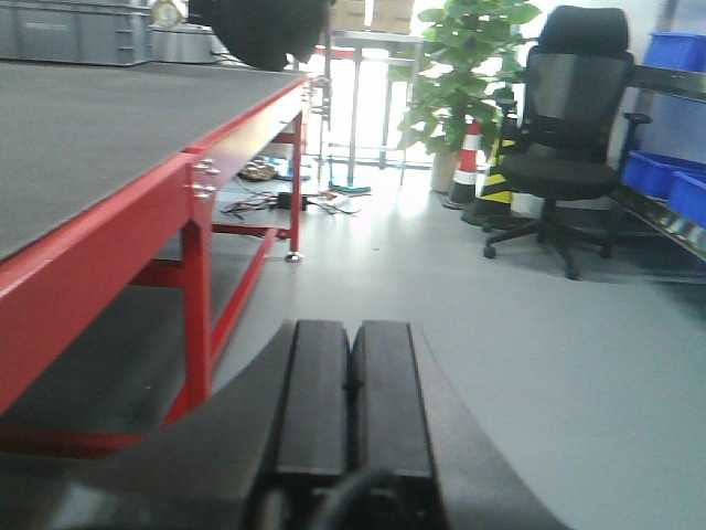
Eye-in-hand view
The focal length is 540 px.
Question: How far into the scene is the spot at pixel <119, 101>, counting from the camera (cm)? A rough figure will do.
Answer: 138 cm

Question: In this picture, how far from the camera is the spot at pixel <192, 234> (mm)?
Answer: 951 mm

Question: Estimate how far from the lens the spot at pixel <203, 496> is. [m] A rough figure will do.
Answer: 0.07 m

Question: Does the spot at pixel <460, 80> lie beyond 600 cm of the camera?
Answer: no

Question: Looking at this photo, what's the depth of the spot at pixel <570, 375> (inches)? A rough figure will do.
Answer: 67 in

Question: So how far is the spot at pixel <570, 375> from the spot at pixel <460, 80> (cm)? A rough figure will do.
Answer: 197 cm

